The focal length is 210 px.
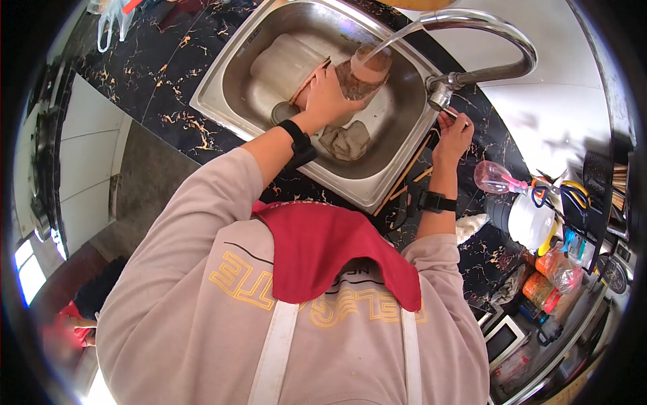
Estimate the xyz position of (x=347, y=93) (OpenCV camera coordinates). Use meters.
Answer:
(0.041, -0.224, 0.391)

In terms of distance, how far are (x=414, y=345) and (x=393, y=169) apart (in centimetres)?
37.1

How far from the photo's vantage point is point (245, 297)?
0.482ft

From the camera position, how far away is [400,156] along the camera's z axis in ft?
1.449

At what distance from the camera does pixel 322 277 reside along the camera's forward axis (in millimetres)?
193

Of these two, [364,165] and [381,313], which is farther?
[364,165]

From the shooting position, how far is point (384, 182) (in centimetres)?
45.2

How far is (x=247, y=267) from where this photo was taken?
0.167 meters

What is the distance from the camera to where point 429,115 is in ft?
1.357

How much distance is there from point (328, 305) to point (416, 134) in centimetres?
40.8

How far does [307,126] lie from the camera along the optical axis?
12.72 inches

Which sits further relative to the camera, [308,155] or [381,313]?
[308,155]

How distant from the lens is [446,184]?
0.328 metres

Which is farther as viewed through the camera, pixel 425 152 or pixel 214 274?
pixel 425 152

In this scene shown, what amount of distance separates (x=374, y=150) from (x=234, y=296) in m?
0.552

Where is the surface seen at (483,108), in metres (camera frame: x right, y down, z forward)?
(0.440, -0.262, 0.422)

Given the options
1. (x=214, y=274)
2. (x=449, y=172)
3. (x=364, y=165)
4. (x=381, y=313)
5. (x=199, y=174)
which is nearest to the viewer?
(x=214, y=274)

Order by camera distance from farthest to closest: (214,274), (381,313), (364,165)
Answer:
1. (364,165)
2. (381,313)
3. (214,274)

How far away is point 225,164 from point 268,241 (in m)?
0.119

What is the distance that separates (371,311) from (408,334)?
0.045m

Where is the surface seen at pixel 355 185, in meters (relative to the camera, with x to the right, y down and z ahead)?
(0.061, -0.034, 0.459)

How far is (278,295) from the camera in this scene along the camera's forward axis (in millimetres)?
159

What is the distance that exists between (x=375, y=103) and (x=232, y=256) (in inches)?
23.10
